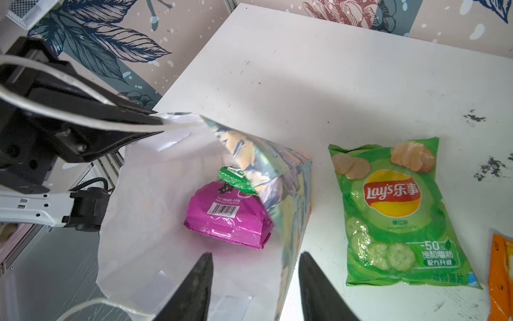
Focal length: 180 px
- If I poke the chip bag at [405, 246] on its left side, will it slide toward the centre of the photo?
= no
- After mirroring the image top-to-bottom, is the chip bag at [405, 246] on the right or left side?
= right
